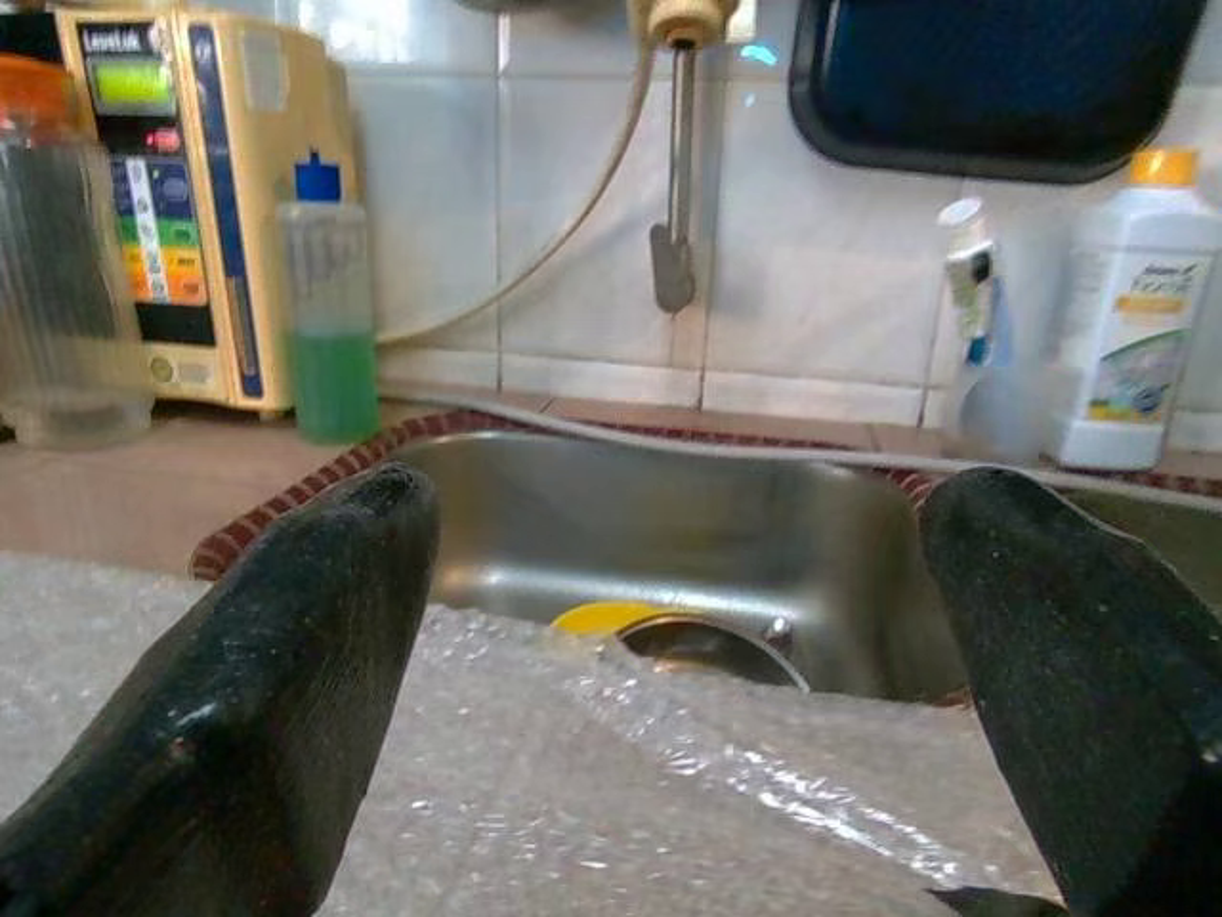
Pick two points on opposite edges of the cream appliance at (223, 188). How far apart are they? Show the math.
Physical size ~ 18.7 cm
Edge pixels: (120, 224), (353, 144)
Size in the image = sqrt((353 - 120)**2 + (224 - 144)**2) = 246 px
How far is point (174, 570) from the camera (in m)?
0.39
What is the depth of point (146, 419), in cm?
57.7
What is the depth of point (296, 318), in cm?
54.3
